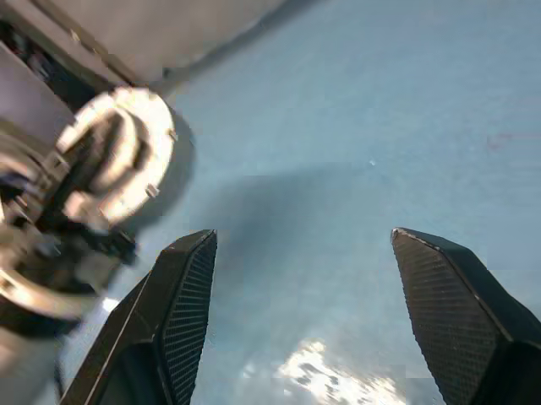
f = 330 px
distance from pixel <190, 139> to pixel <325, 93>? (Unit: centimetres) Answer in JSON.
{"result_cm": 18.9}
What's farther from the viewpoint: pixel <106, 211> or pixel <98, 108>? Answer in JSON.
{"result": "pixel <98, 108>"}
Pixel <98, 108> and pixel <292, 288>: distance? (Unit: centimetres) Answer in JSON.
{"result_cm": 15.6}
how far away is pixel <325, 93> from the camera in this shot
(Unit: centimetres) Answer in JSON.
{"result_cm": 31.8}
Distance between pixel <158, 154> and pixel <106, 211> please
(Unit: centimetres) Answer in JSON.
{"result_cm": 3.7}
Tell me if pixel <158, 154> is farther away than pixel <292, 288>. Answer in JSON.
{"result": false}
